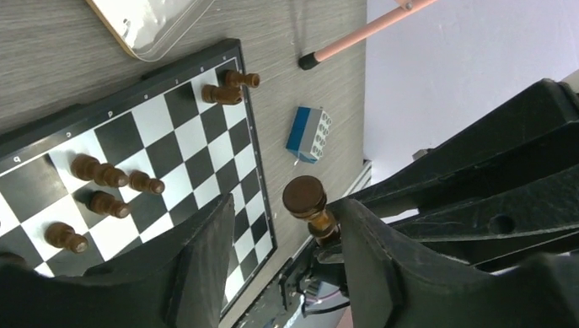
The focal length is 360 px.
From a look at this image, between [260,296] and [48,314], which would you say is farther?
[260,296]

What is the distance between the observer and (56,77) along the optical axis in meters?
0.233

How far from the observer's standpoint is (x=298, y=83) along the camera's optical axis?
0.505 metres

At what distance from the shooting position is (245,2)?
37.8 centimetres

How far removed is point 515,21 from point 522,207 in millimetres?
591

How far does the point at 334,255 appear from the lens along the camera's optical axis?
0.167 meters

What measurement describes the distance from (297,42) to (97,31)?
0.283 m

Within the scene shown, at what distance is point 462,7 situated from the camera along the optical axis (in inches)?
24.54

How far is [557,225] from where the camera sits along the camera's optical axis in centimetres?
14.1

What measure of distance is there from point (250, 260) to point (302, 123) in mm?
195

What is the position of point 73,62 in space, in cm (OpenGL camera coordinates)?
(-14.3, 6.7, -24.0)

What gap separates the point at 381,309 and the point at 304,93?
1.522 ft

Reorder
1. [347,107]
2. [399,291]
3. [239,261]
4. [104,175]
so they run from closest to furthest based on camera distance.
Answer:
[399,291], [104,175], [239,261], [347,107]

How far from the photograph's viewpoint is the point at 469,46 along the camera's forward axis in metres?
0.648

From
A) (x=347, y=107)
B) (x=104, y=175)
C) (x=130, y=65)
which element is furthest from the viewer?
(x=347, y=107)

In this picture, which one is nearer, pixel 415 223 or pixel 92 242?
pixel 415 223

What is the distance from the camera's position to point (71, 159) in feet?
0.768

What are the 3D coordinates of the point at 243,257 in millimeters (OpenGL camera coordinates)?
(-54, -110, -434)

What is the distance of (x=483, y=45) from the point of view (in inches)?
25.08

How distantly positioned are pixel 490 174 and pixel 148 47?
255mm

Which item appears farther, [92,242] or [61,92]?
[92,242]

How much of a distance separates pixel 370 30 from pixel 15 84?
360mm

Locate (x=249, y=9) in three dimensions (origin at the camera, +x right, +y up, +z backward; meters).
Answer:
(-0.043, 0.164, -0.384)
